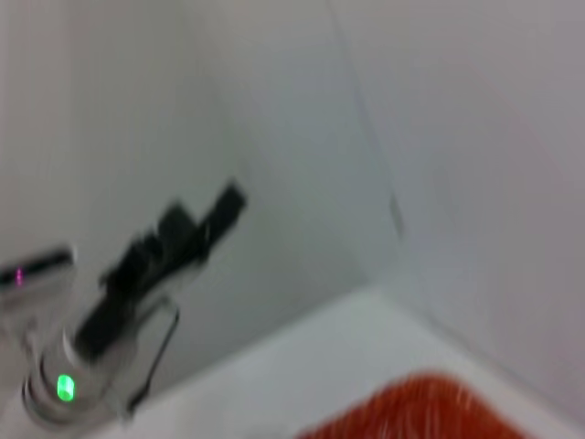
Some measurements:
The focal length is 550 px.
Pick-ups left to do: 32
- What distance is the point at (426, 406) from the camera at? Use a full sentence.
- The distance from the camera to the point at (426, 406) is 51 cm.
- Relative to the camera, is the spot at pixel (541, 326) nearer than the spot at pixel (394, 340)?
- Yep.
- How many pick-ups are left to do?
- There are 32 pick-ups left to do.
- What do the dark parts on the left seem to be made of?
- Probably plastic or metal
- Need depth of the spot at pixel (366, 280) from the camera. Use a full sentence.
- From the viewpoint of this photo, the spot at pixel (366, 280) is 85 cm away.
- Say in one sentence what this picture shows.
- A blurry view of a white surface against pale grey walls, with a black and white device on the left and a ridged red-orange object at the bottom.
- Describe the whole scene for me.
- The photo is tilted and out of focus, showing a white surface in a corner between plain pale grey walls. On the left is a mechanical-looking device with black parts, a glowing green light and a small pink light near it. A red-orange object with a ridged texture is partly in view at the bottom.
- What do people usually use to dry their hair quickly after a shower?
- A hair dryer
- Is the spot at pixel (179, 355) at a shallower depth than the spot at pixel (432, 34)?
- Nope.
